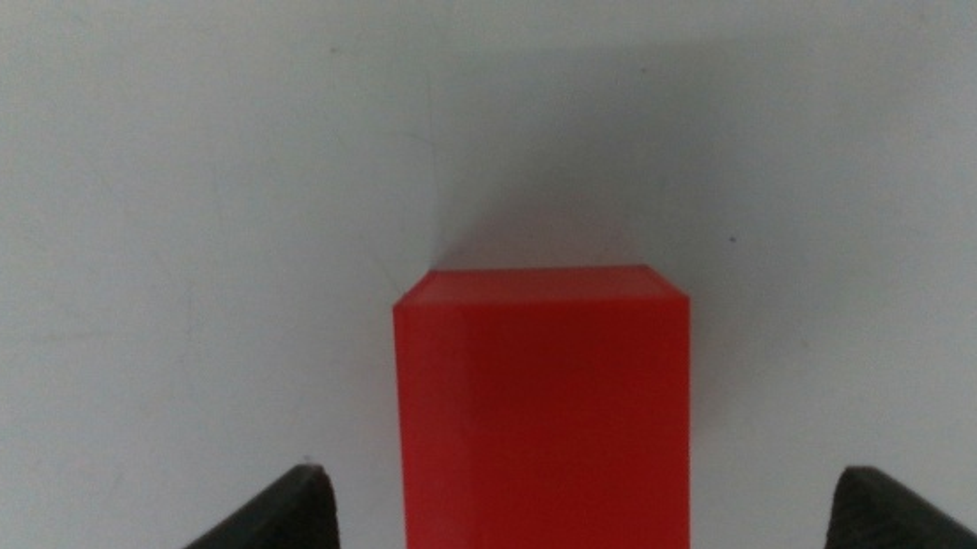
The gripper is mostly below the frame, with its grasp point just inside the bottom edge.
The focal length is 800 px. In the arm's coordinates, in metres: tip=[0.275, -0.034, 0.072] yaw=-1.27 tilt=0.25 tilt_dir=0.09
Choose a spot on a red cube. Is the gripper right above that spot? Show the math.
Red cube: at (546, 425)
Going straight down, the gripper lands at: (567, 507)
Offset right in the picture ≈ -0.003 m
Offset up in the picture ≈ 0.014 m
Picture right, in the arm's axes = (cos(yaw), sin(yaw)) = (cos(-1.27), sin(-1.27)) = (0.296, -0.955)
Picture up, in the arm's axes = (-sin(yaw), cos(yaw)) = (0.955, 0.296)
Move = offset right × picture right + offset up × picture up = -0.003 × (0.296, -0.955) + 0.014 × (0.955, 0.296) = (0.012, 0.007) m
Goal = tip + move = (0.275, -0.034) + (0.012, 0.007) = (0.287, -0.027) m
Distance to move = √(0.012² + 0.007²) = 0.014 m
Lined up (within 0.02 m)? 0.014 < 0.02, so yes
